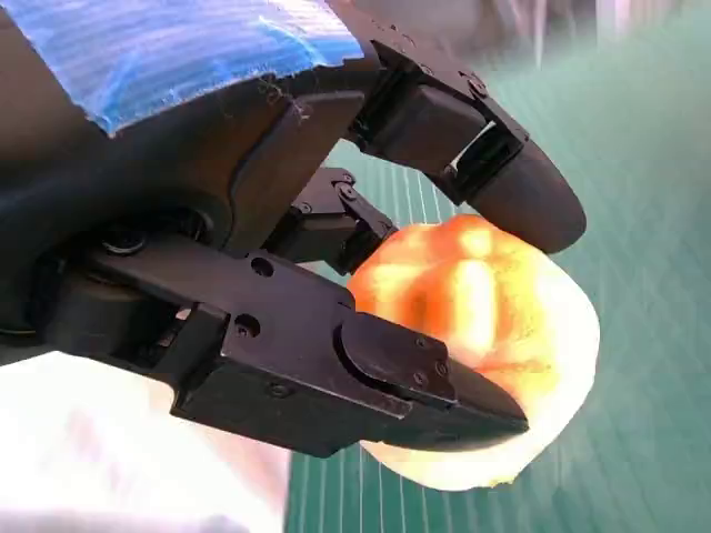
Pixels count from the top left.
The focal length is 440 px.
Compute the depth difference, the spot at (636, 513) minus the spot at (26, 143).
Answer: About 0.109 metres further away.
Which has more distance from the camera: the spot at (564, 455) or the spot at (604, 313)?
Answer: The spot at (604, 313) is the farther one.
Which is at a greater distance from the camera, the spot at (626, 489) or the spot at (67, 341)?
Answer: That's the spot at (626, 489).
Determine the distance from the spot at (626, 489) to the spot at (67, 341).
Answer: Just about 0.190 metres.
Is the camera more than 0.1 metres away from the spot at (680, 365)? Return a boolean.
Answer: True
Measure how far the spot at (636, 513) and the spot at (680, 365) are from each other.
Answer: I'd say 0.066 metres.
